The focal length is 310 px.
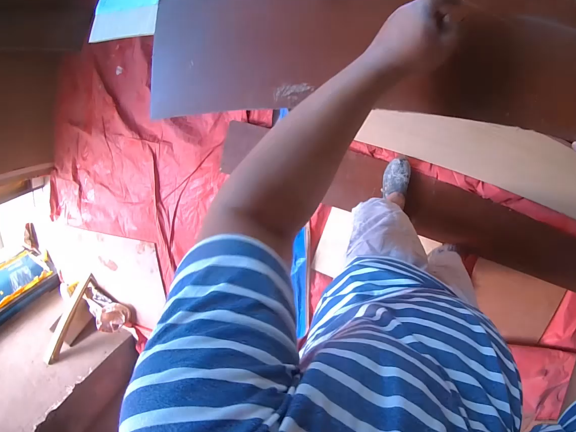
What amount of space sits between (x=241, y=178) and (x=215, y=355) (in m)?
0.159

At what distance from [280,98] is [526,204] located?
3.703 feet

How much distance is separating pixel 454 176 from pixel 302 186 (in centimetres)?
105.4

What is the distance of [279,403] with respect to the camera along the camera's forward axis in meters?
0.152

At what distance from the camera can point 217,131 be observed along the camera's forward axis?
1.424m

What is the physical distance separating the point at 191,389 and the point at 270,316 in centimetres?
8.4

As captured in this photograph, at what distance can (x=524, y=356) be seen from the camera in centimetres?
110.1

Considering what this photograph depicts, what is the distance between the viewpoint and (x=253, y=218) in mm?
286

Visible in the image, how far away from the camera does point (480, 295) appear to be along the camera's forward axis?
1182 mm

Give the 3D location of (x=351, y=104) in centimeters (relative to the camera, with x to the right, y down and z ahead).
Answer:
(6.0, -11.2, 29.1)

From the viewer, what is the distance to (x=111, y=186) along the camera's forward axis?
180.4 centimetres

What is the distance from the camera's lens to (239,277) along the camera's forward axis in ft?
0.745

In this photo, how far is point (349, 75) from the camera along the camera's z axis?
29.0 centimetres

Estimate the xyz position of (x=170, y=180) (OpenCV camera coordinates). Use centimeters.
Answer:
(-65.4, -20.0, 161.0)

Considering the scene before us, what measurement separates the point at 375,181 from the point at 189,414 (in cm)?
118.8

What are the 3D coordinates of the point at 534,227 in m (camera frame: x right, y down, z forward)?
(1.014, 0.032, 0.990)

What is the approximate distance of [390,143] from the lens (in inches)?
45.75
